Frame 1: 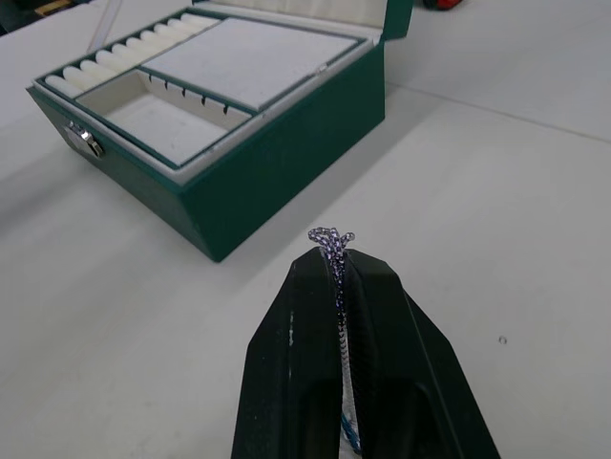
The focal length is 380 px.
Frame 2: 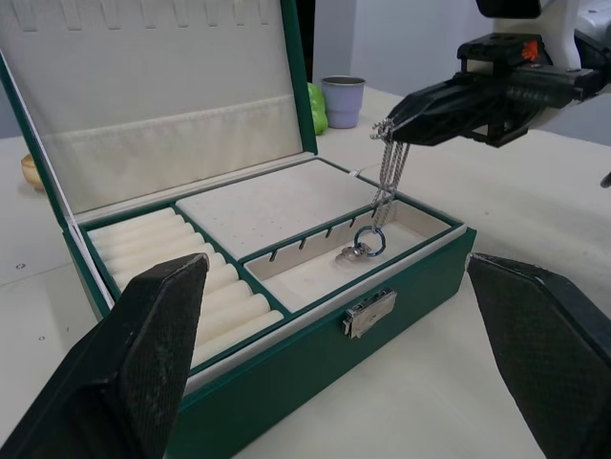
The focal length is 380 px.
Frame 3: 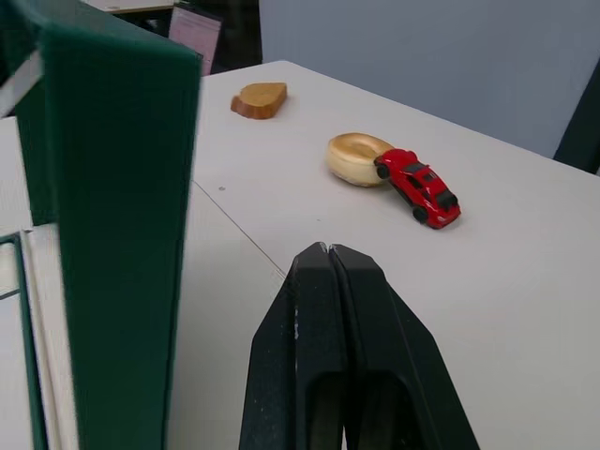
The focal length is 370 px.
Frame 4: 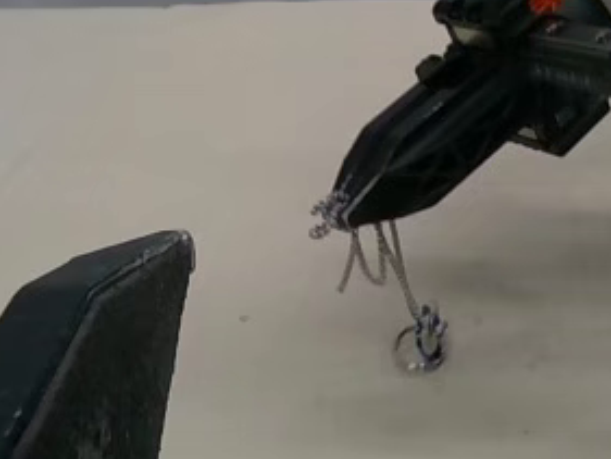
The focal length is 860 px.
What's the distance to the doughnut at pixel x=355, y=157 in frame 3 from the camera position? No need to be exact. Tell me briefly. The depth is 37 cm.
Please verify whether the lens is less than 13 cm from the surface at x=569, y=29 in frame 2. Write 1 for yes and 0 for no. 0
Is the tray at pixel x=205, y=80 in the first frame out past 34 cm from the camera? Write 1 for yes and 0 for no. 0
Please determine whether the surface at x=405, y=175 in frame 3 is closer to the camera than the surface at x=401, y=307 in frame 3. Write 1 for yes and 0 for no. 0
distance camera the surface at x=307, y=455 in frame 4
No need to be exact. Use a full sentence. The camera is 30 cm from the surface at x=307, y=455 in frame 4.
